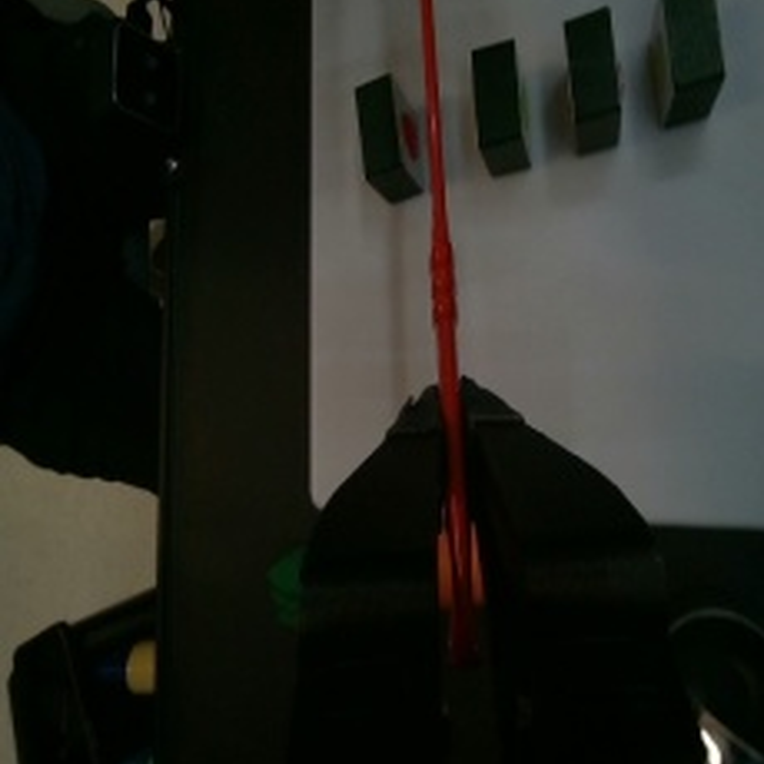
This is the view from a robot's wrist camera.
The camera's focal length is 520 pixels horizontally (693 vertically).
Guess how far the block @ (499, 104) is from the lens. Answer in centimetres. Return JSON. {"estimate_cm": 24.3}
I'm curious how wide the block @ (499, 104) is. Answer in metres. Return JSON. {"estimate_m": 0.022}
